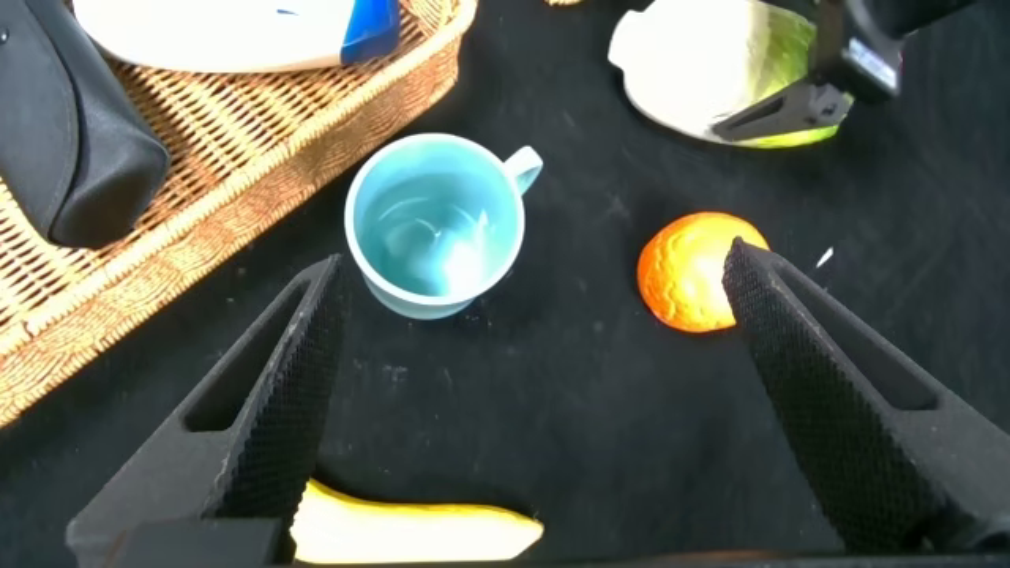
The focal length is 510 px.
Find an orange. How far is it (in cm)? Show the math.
Location: (682, 259)
Edge pixels: (672, 325), (721, 214)
Size in the image = sqrt((721 - 672)^2 + (325 - 214)^2) = 121 px
Physical size: about 7.0 cm
Depth = focal length * physical size / size in the image = 510 * 7.0 / 121 = 29.5 cm
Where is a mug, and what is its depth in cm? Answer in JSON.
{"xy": [433, 212], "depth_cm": 30.4}
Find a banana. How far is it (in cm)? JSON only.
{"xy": [349, 530], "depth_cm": 25.2}
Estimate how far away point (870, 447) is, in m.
0.075
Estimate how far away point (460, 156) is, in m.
0.240
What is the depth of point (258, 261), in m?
0.297
